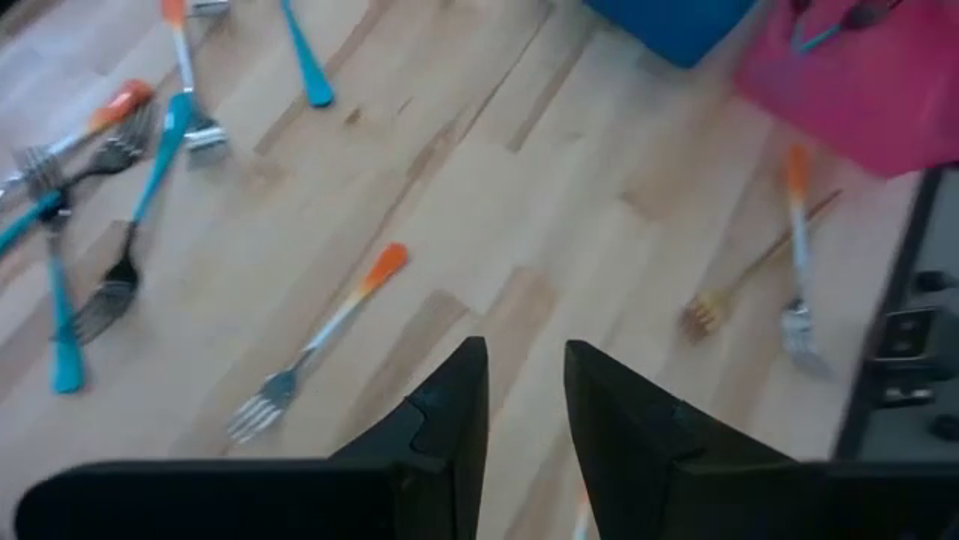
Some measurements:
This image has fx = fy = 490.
1. What depth would a depth sensor at the camera report for the orange-handled silver fork at pixel column 334, row 321?
Roughly 34.6 cm.
